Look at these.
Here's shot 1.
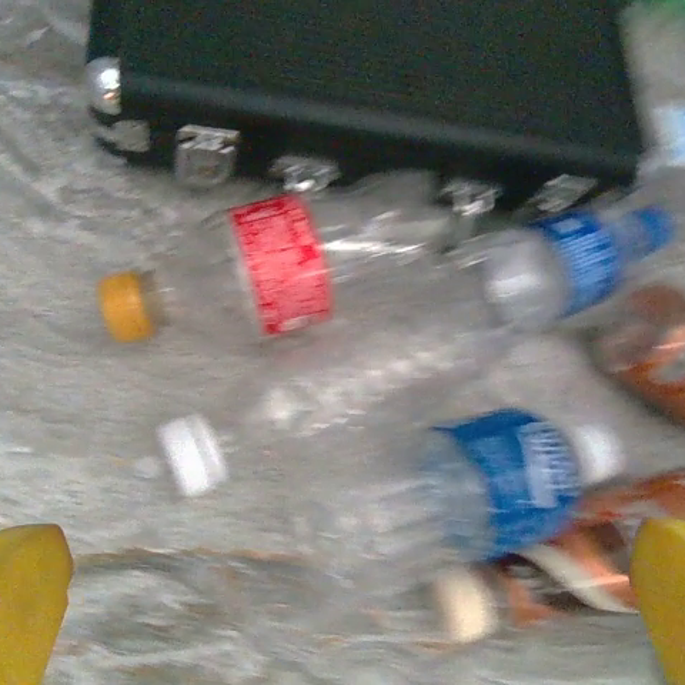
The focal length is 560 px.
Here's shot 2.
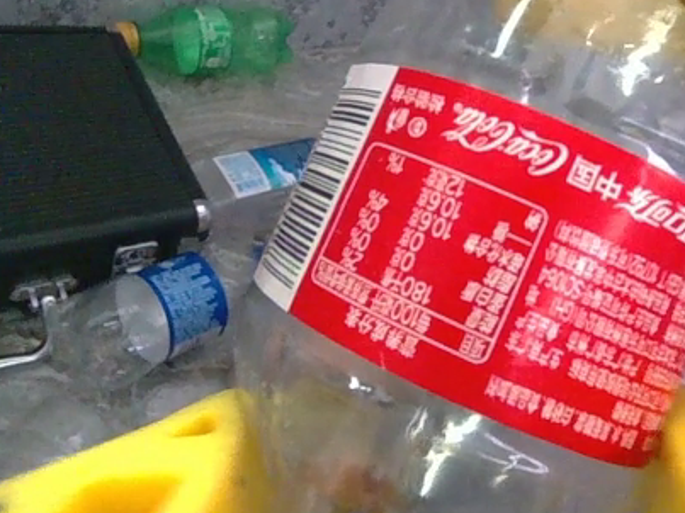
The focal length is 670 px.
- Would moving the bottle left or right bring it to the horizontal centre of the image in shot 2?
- left
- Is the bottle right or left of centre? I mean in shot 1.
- right
